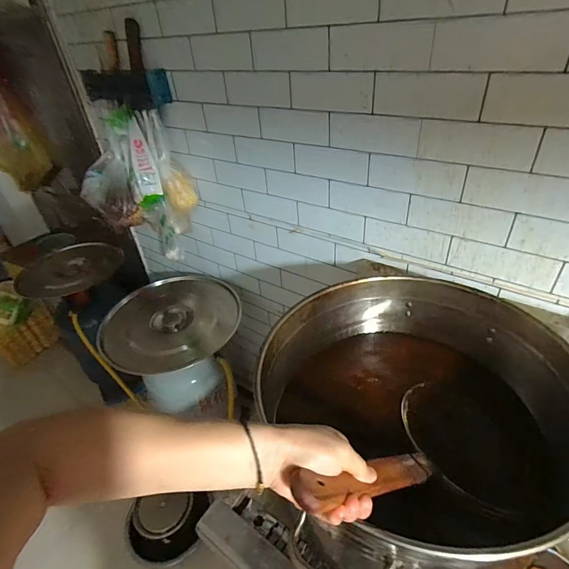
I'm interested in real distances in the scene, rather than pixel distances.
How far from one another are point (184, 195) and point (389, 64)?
2.318 feet

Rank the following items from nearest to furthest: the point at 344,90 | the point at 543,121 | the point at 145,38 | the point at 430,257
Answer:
the point at 543,121, the point at 344,90, the point at 430,257, the point at 145,38

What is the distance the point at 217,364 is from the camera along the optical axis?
1.14 metres

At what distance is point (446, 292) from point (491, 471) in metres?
0.31

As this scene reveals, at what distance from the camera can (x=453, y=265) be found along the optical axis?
77.5 centimetres

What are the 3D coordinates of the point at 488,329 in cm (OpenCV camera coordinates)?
(36.3, 8.1, 63.6)

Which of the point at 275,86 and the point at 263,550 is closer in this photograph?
the point at 263,550

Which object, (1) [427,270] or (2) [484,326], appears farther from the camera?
(1) [427,270]

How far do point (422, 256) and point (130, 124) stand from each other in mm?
909

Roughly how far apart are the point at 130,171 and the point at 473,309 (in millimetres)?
1059

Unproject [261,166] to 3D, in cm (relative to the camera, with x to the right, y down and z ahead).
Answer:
(-6.0, -31.2, 94.4)

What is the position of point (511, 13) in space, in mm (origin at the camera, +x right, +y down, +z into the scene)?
(328, -390, 516)

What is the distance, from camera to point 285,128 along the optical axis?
0.84 metres

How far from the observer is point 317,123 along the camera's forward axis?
789 mm

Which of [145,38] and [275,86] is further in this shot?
[145,38]

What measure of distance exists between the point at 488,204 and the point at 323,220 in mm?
378

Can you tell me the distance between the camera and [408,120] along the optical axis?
674 mm

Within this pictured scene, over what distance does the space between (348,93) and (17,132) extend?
5.413 feet

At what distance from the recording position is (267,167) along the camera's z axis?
3.070 feet

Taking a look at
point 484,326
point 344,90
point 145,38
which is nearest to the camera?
point 484,326

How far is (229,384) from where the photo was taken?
1120 millimetres

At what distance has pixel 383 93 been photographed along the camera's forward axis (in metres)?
0.68

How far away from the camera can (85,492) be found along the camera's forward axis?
0.898 feet
